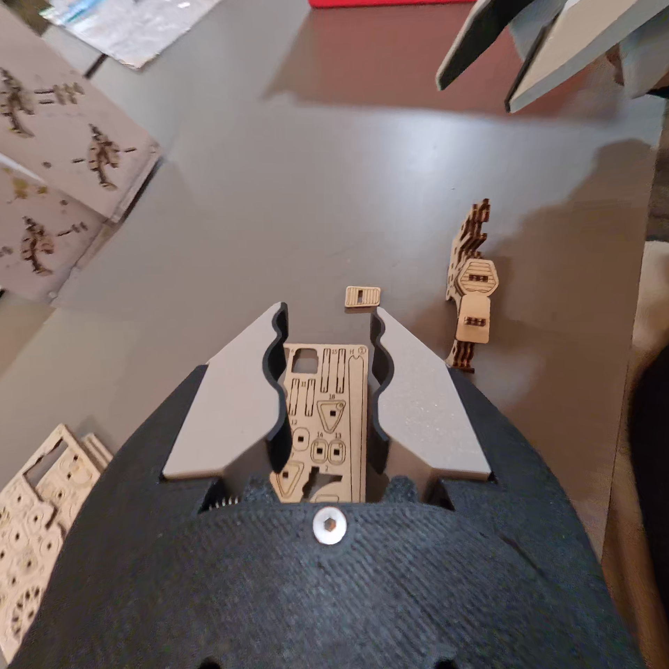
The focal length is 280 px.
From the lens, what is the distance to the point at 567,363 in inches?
6.03

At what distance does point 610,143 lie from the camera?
189mm

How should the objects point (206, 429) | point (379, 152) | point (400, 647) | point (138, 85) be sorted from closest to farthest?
point (400, 647)
point (206, 429)
point (379, 152)
point (138, 85)

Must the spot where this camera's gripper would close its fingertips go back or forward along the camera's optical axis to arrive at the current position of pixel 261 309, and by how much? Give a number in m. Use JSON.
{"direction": "forward", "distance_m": 0.049}

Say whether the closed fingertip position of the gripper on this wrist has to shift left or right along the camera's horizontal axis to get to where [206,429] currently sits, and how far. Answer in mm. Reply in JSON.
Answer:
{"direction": "left", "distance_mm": 33}

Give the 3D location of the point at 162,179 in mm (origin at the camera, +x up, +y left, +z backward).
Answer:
(146, 162, -265)

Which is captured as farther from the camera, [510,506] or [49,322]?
[49,322]

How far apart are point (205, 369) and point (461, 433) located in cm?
7.8

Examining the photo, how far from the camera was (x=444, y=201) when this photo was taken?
20.0 cm

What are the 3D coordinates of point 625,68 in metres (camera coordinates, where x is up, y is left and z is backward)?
(0.106, -0.116, -0.112)

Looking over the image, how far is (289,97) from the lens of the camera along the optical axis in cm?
26.8

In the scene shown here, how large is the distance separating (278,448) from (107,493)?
3.6 cm

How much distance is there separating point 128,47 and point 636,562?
67.5 centimetres

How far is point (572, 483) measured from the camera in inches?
5.37

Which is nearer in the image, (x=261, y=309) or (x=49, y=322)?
(x=261, y=309)

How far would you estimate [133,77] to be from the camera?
1.094 ft

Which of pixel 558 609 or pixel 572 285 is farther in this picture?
pixel 572 285

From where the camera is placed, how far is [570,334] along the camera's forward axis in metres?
0.16

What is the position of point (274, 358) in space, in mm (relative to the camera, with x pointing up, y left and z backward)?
(-8, 21, -97)

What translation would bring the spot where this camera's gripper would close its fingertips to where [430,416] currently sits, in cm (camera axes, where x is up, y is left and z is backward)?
(-3.6, -2.6, 7.7)

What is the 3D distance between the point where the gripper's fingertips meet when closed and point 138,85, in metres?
0.40

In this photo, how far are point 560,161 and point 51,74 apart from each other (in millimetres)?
376

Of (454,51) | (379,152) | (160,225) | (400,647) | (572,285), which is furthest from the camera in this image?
(160,225)

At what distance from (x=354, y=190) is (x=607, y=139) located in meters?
0.17

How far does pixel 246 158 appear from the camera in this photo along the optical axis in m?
0.25

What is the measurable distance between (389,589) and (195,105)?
1.329ft

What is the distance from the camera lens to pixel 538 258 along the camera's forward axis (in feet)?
0.57
